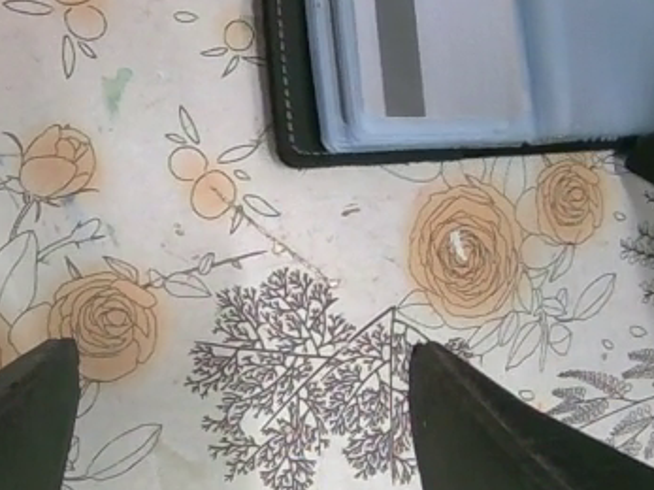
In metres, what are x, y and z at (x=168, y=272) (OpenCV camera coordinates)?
(-0.039, 0.007, 0.198)

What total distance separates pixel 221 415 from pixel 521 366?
0.094 metres

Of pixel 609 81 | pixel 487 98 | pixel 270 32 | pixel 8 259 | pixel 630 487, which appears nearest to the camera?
pixel 630 487

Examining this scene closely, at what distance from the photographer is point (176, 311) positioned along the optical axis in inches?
7.80

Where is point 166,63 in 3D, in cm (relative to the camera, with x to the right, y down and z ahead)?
(-4.0, -4.5, 20.0)

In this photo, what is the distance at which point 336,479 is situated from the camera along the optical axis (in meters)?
0.215

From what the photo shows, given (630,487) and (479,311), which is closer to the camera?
(630,487)

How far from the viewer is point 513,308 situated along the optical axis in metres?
0.244

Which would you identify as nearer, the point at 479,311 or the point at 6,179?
the point at 6,179

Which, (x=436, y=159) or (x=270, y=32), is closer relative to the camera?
(x=270, y=32)

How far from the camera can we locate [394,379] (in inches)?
8.86

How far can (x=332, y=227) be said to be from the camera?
0.219 meters

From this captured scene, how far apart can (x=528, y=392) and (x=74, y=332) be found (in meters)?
0.135

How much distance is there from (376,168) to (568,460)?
142mm

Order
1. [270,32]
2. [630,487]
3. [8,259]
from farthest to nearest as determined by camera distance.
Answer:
[270,32], [8,259], [630,487]

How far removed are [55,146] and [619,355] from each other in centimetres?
18.2

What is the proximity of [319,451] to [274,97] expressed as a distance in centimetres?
9.3

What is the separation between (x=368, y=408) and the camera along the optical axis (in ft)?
0.725

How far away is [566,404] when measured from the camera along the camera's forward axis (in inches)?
9.90

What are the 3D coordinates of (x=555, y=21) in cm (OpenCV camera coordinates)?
(6.6, -6.5, 24.5)

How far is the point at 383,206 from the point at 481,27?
0.057 meters

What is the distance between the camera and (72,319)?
0.187 metres

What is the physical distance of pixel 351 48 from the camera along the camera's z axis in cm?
21.1
